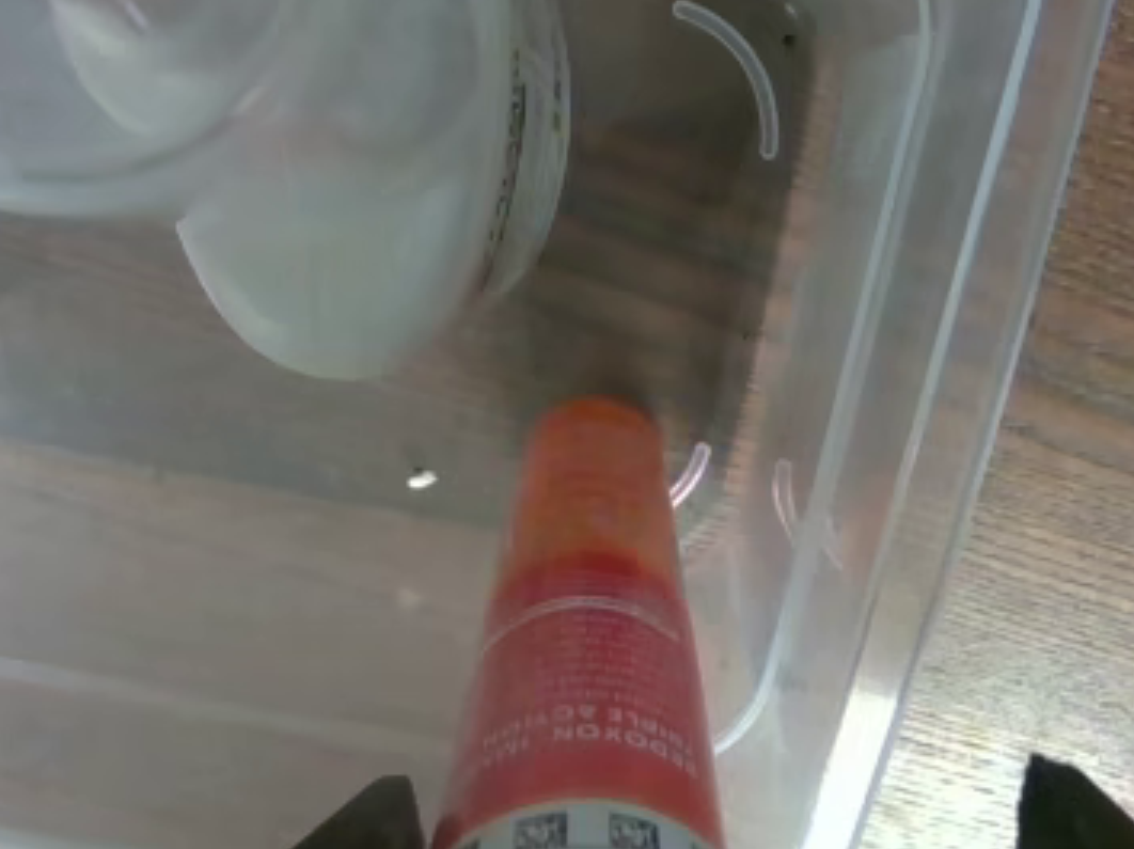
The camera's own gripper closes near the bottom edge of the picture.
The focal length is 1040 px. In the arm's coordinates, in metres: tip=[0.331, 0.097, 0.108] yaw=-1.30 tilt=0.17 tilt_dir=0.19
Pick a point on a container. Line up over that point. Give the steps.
Container: at (81, 559)
Going straight down, the gripper lands at: (677, 836)
Offset right in the image ≈ -0.123 m
Offset up in the image ≈ -0.019 m, ignoring height (the point only appears above the landing spot because of the viewpoint)
Image right, in the arm's axes = (cos(yaw), sin(yaw)) = (cos(-1.30), sin(-1.30)) = (0.267, -0.964)
Image up, in the arm's axes = (-sin(yaw), cos(yaw)) = (0.964, 0.267)
Move = offset right * image right + offset up * image up = -0.123 * (0.267, -0.964) + (-0.019) * (0.964, 0.267) = (-0.051, 0.113) m
Target = tip + move = (0.331, 0.097) + (-0.051, 0.113) = (0.280, 0.210) m
Length of the move = sqrt((-0.051)^2 + 0.113^2) = 0.124 m
Lined up already (within 0.02 m)? 0.124 >= 0.02, so no
